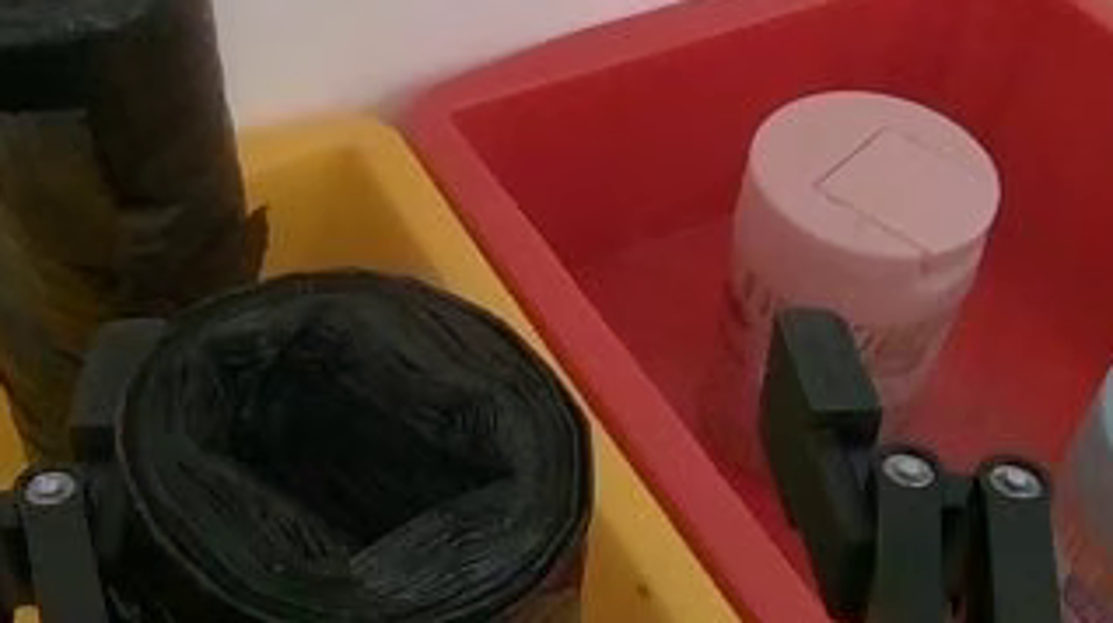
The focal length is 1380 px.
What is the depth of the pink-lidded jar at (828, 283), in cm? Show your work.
Physical span ≈ 4.7 cm
Endpoints: (732, 262), (958, 312)
Span in pixels = √((958 − 732)² + (312 − 262)²) = 231 px
Depth = focal length × physical span / span in pixels = 1380 × 4.7 / 231 = 28.1 cm
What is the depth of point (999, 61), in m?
0.39
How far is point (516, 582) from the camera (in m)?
0.13
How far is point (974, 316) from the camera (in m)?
0.38
